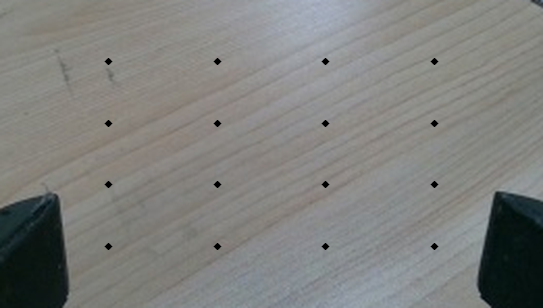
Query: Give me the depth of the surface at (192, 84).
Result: 0.215 metres.
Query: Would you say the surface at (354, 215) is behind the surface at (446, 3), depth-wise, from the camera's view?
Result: No.
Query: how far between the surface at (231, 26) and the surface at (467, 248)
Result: 0.155 metres.
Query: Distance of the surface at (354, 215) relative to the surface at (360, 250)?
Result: 0.014 metres.
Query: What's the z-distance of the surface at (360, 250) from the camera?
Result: 0.160 metres.
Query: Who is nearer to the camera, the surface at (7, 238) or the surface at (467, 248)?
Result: The surface at (7, 238).
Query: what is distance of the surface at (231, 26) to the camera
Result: 0.241 metres.
